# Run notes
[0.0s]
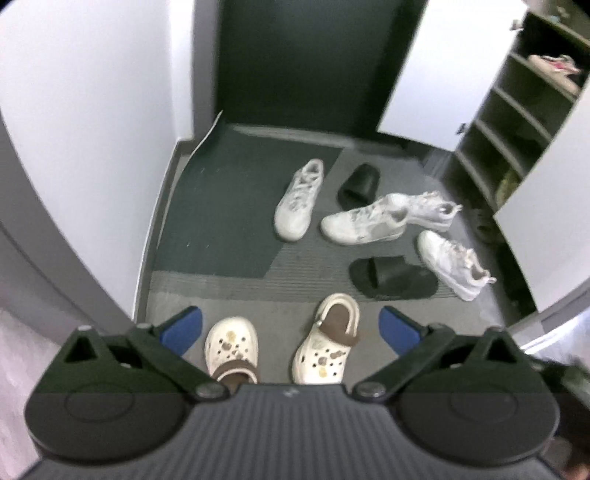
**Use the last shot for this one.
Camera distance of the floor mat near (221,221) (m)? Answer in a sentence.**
The depth is 0.763 m.

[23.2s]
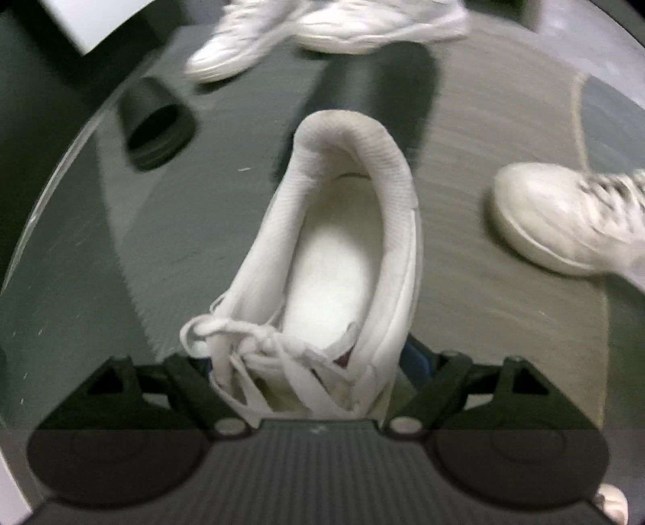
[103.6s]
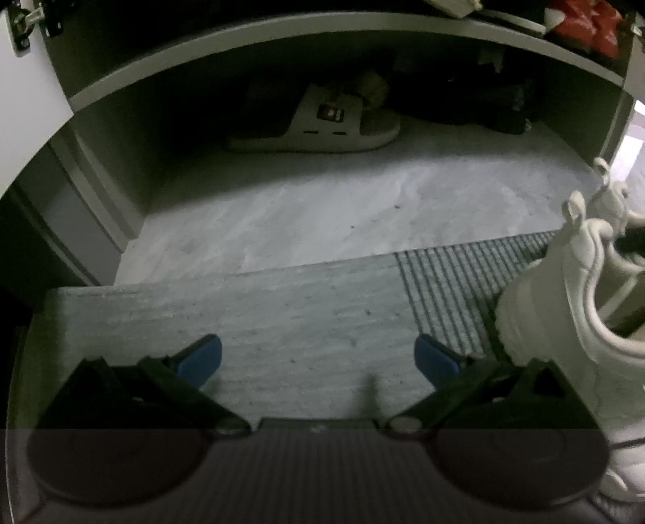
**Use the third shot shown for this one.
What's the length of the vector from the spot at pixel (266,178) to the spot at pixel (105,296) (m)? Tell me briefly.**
Close to 0.241 m.

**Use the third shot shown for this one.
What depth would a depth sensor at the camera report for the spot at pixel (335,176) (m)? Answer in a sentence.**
That's 0.355 m.

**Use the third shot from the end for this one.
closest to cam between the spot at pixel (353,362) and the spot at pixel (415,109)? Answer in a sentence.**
The closer one is the spot at pixel (353,362).

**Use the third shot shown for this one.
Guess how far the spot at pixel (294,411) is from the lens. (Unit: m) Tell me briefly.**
Maybe 0.168 m.

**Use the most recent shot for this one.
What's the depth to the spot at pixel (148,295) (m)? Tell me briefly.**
Roughly 0.217 m from the viewpoint.

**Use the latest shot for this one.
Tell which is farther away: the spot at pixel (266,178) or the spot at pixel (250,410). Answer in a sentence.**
That's the spot at pixel (266,178).

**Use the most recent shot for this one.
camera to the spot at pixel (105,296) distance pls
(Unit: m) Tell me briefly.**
0.221 m.

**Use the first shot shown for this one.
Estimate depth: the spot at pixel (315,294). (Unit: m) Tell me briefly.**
About 0.692 m from the camera.

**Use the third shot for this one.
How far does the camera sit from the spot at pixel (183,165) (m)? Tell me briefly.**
0.424 m or so.

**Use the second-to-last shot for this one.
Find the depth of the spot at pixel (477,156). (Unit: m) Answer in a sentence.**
The spot at pixel (477,156) sits about 0.269 m away.

